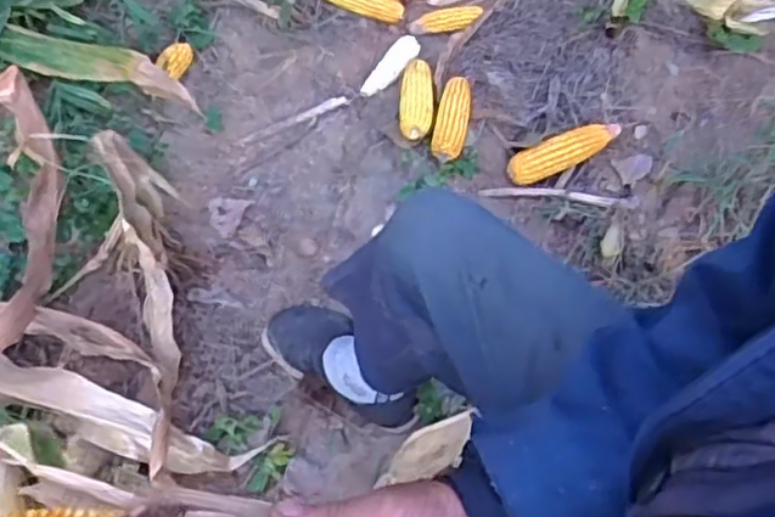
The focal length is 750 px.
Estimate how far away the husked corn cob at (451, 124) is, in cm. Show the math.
Edge pixels: (460, 76), (443, 162)
Actual size ~ 14.8 cm
Size in the image = sqrt((460 - 443)**2 + (162 - 76)**2) = 88 px
Distance from the camera = focal length * actual size / size in the image = 750 * 14.8 / 88 = 126.1 cm
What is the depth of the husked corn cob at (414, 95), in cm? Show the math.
Edge pixels: (416, 58), (416, 141)
Actual size ~ 14.6 cm
Size in the image = 141 - 58 = 83 px
Distance from the camera = focal length * actual size / size in the image = 750 * 14.6 / 83 = 131.9 cm
